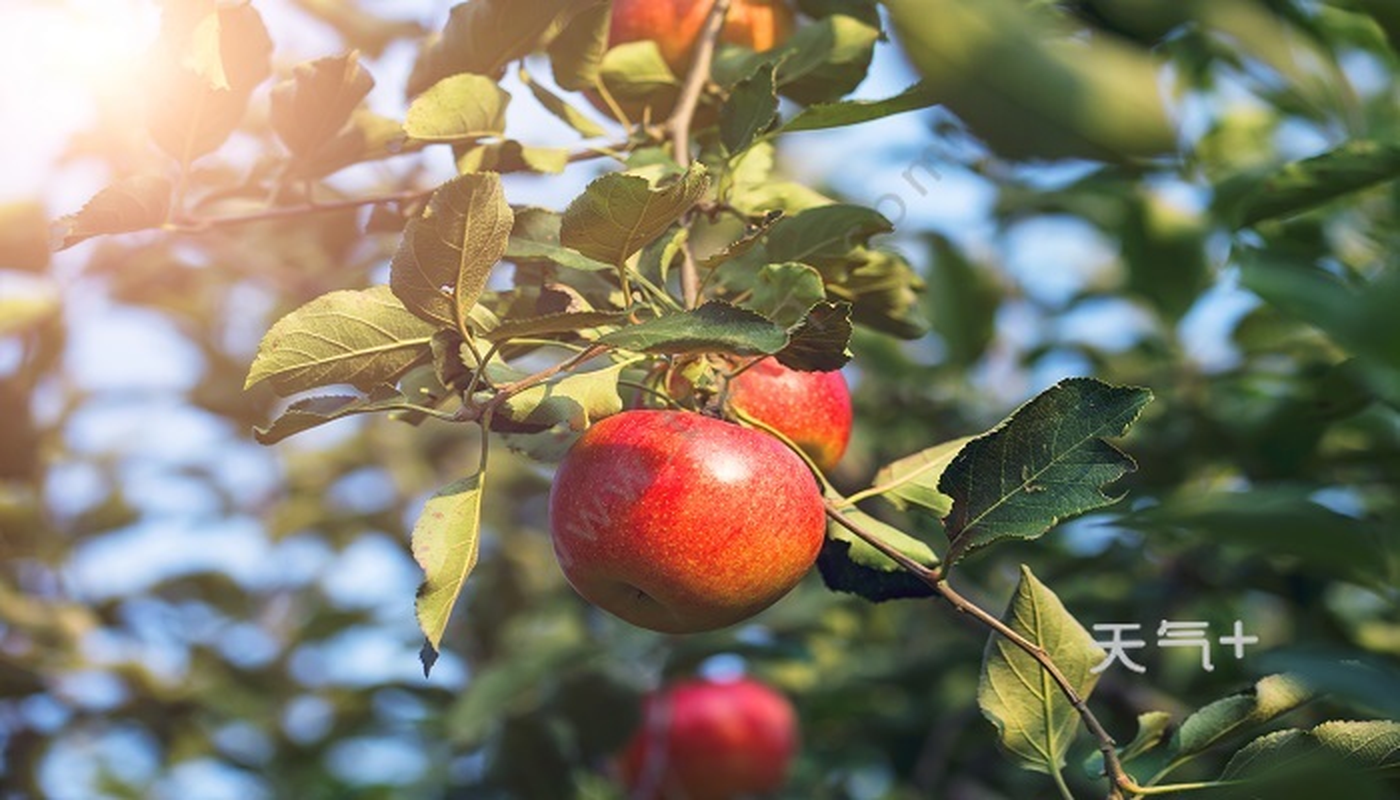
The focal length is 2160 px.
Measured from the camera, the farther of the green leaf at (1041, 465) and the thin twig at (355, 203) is the thin twig.
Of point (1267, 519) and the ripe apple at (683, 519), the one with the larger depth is point (1267, 519).
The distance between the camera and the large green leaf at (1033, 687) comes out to 62.3 cm.
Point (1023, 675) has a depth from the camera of 62.1 cm.
